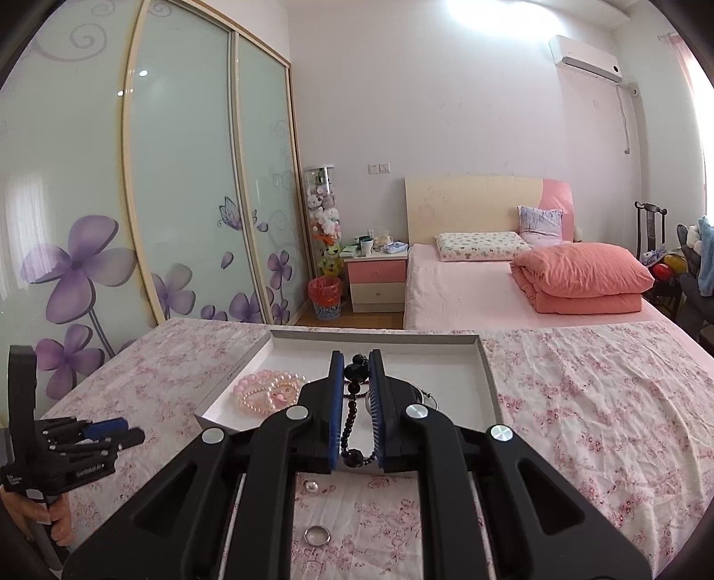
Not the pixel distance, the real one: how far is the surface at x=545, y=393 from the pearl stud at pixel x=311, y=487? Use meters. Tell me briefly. It comes to 0.29 meters.
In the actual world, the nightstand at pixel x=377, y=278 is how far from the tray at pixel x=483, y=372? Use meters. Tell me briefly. Approximately 1.75 meters.
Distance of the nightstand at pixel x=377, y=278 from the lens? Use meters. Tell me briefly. About 2.04 meters from the camera.
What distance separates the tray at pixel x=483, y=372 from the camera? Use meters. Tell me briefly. The depth is 0.31 meters.
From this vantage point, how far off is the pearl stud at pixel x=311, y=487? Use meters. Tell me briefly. Roughly 0.20 meters from the viewpoint.
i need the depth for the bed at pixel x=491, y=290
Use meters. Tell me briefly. I'd estimate 1.27 meters.
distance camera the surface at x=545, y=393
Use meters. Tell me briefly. Maybe 0.27 meters.
